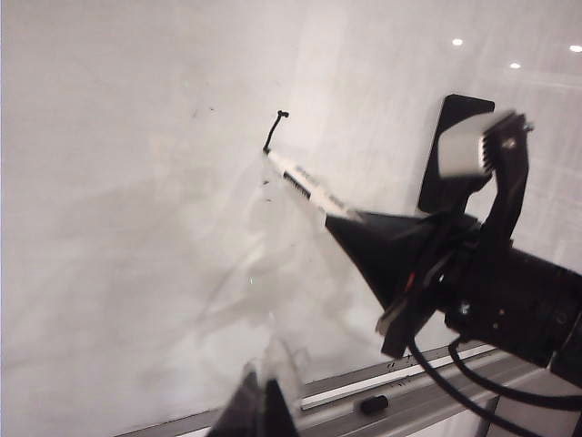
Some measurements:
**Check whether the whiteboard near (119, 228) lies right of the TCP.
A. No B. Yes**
A. No

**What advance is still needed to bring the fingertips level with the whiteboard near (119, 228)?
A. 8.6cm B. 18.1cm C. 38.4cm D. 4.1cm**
B. 18.1cm

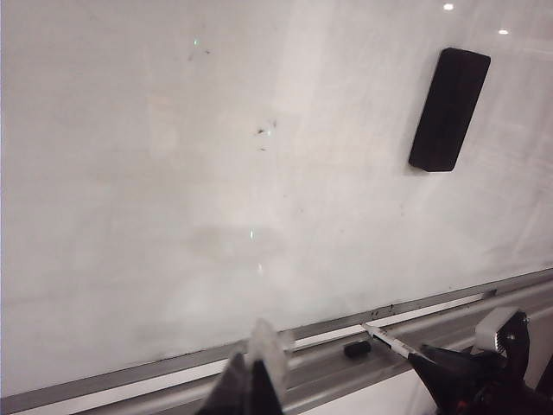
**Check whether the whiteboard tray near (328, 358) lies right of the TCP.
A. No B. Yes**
B. Yes

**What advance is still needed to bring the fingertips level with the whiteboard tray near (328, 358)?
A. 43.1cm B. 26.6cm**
B. 26.6cm

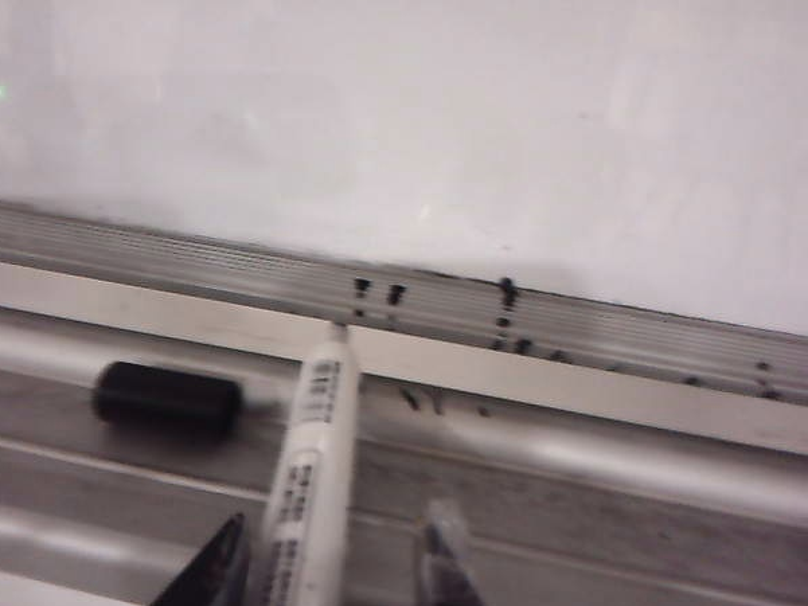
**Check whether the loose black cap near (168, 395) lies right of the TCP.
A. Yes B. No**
B. No

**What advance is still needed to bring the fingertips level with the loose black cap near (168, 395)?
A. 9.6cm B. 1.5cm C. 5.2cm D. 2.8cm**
C. 5.2cm

